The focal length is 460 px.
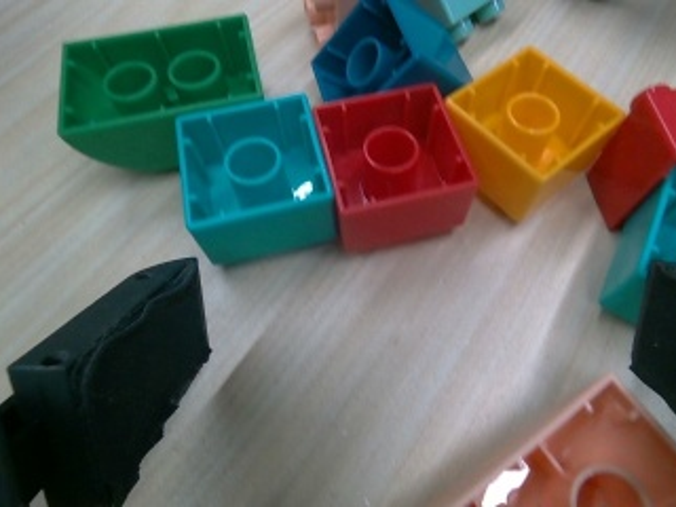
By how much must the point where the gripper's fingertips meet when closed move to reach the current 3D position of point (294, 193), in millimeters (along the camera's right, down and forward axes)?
(-30, -22, 2)

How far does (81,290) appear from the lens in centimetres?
12.0

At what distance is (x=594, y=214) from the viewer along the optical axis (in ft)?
0.392

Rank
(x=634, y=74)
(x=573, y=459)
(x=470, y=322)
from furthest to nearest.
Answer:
(x=634, y=74)
(x=470, y=322)
(x=573, y=459)

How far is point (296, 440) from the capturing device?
101 mm

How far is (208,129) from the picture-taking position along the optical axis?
0.113 meters

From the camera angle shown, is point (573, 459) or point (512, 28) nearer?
point (573, 459)

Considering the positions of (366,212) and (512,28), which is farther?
(512,28)

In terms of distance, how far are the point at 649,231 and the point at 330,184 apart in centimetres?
6.9

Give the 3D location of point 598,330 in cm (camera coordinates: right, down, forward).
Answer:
(6.4, 1.9, 10.6)

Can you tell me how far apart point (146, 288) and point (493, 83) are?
96 millimetres

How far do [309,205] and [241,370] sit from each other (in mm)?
41

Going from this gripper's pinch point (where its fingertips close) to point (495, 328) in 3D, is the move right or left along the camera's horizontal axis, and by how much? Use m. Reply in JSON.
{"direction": "right", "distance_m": 0.018}

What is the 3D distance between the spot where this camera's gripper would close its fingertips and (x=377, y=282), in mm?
10

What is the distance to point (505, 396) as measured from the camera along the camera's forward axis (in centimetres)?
10.1

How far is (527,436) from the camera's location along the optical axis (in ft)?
0.319

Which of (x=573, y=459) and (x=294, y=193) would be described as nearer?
(x=573, y=459)

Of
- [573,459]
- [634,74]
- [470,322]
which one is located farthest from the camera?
[634,74]

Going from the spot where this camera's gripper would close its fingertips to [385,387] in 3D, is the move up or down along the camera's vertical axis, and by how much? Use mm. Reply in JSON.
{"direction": "down", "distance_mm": 23}

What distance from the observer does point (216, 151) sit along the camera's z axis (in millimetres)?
118

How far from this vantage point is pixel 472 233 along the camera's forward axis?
12.0cm

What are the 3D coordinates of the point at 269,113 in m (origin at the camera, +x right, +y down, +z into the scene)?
(-0.016, -0.034, 0.114)

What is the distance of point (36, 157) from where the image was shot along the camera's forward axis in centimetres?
14.0

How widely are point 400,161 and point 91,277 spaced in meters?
0.083

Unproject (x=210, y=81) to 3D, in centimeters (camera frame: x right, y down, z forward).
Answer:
(-3.2, -4.3, 11.7)

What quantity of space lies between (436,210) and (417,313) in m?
0.026

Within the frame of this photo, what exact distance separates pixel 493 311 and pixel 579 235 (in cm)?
3.3
